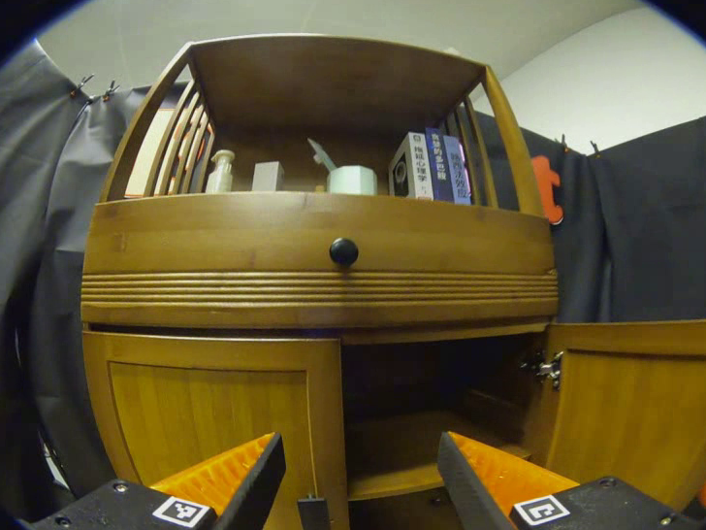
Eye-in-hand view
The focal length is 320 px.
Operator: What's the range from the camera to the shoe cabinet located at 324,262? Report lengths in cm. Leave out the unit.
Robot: 27.9
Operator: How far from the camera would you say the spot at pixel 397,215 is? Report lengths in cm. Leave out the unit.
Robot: 30.0
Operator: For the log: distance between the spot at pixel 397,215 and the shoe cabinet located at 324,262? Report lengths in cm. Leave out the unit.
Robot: 9.0
